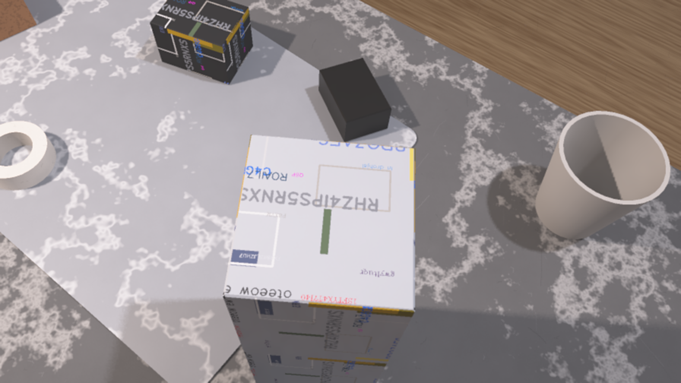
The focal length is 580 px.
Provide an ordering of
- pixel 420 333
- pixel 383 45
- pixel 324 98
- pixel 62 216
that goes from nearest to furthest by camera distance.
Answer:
pixel 420 333 → pixel 62 216 → pixel 324 98 → pixel 383 45

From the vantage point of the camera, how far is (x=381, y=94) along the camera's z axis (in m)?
0.48

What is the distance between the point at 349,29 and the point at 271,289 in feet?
1.31

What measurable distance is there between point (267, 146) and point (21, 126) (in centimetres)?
31.6

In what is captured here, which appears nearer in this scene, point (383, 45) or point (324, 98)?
point (324, 98)

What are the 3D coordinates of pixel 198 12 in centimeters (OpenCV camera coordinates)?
(-12.0, -15.2, 48.8)

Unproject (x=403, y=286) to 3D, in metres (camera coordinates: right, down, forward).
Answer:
(0.023, 0.035, 0.211)

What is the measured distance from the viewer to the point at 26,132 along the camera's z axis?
0.46 meters

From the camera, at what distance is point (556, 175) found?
41.2 cm

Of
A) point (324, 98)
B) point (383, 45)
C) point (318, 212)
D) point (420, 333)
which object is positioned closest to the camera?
point (318, 212)

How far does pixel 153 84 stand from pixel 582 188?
14.25 inches

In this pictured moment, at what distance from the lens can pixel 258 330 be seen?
242 millimetres

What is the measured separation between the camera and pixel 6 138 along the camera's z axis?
459 millimetres

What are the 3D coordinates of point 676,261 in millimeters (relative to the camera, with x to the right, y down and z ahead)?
(265, 55, 454)

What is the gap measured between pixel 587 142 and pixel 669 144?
104.1 centimetres

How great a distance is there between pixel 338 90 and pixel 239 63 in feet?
0.34

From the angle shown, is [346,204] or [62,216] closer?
[346,204]

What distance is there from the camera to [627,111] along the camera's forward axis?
1.36 metres

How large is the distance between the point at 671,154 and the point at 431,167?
1.06 meters

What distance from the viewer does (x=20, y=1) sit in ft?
1.67

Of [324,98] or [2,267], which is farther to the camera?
[324,98]

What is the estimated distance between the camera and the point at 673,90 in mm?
1395

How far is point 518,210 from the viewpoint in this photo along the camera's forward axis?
46.9 cm
